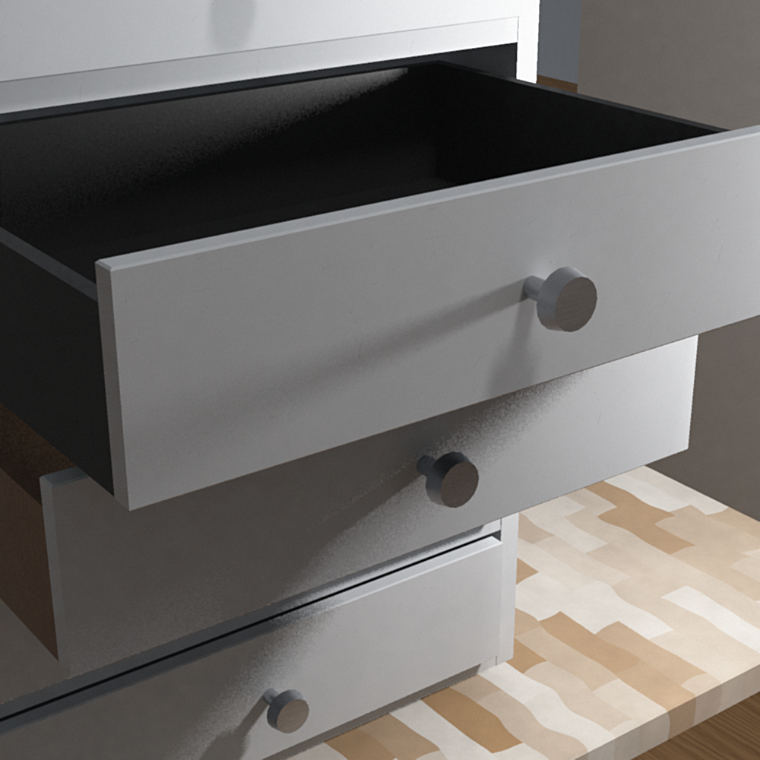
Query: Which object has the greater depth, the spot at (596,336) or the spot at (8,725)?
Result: spot at (8,725)
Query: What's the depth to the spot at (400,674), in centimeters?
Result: 99.1
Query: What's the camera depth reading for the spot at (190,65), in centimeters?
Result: 76.2
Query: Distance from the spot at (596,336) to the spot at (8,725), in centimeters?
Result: 41.1
